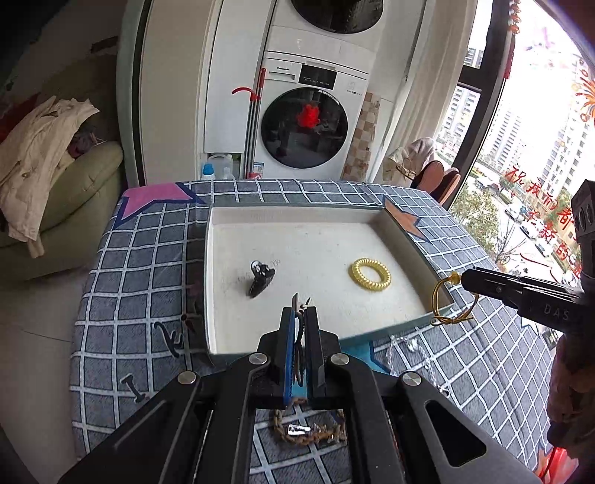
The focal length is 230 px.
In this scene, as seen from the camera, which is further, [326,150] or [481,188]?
[481,188]

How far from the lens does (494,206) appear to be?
10.461 ft

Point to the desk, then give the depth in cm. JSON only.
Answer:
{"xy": [149, 261], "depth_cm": 24.8}

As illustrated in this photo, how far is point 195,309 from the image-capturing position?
0.217m

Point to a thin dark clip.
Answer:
[300, 324]

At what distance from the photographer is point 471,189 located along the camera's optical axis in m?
3.575

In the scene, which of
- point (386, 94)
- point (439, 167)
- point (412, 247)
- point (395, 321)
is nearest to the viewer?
point (395, 321)

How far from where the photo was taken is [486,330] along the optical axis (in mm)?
261

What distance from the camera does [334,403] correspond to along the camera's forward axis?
0.207 feet

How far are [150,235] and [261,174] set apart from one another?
1.099 meters

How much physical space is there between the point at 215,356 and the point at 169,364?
0.059 meters

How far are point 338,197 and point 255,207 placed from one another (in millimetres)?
200

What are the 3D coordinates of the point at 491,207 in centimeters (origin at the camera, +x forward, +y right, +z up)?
(325.4, 372.1, 91.9)

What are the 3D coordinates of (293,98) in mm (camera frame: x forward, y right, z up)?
(993, -31, 810)

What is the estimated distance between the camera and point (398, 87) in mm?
1158

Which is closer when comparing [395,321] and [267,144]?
[395,321]

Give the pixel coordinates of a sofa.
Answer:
[82,194]

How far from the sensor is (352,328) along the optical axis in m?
0.236

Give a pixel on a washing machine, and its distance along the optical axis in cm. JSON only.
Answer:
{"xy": [304, 127], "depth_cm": 112.1}

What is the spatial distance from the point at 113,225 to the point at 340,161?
1.317 m

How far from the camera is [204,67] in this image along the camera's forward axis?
668 mm
